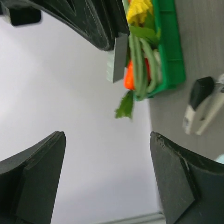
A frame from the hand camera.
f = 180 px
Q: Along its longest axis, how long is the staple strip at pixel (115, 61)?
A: 3.4 centimeters.
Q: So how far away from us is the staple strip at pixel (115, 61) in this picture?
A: 12.9 centimeters.
